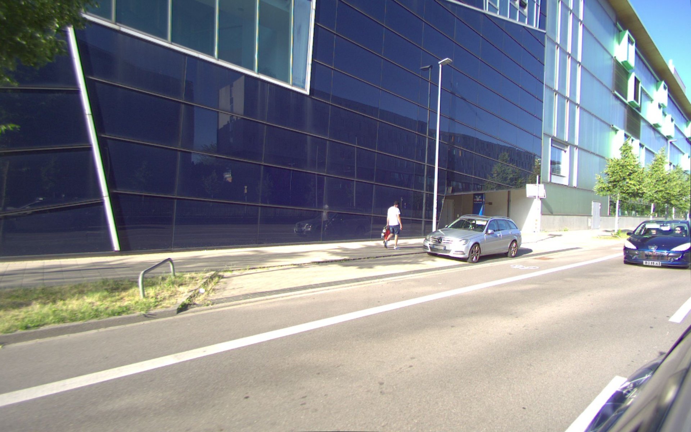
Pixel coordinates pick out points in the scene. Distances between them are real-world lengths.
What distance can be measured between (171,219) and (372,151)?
8559 millimetres

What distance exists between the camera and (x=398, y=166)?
16.6 metres

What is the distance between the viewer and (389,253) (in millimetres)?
12009

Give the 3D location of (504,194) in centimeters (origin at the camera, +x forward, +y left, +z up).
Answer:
(2913, -1336, 135)

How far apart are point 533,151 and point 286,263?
75.5 ft

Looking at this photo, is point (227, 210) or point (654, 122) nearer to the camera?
point (227, 210)

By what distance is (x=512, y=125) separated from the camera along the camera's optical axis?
77.4 ft

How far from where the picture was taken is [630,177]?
25159 mm

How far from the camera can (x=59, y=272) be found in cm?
730

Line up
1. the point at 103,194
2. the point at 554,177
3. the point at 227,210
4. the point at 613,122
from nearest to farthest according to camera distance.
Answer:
the point at 103,194 < the point at 227,210 < the point at 554,177 < the point at 613,122

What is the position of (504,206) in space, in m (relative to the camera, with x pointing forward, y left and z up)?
(29.11, -13.33, 0.39)

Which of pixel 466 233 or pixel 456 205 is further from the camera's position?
pixel 456 205

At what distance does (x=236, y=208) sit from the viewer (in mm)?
11520

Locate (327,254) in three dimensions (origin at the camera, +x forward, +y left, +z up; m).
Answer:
(11.04, 0.41, -1.27)

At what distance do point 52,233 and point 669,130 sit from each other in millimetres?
80911

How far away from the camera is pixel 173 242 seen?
10390 millimetres

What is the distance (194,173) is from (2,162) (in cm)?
418

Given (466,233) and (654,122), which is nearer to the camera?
(466,233)

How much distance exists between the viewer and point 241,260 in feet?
30.8

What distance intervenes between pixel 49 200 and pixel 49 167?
0.75 metres

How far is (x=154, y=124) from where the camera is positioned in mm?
9959

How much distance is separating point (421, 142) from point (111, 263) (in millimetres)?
13886

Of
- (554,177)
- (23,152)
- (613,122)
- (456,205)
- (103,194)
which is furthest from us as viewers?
(613,122)
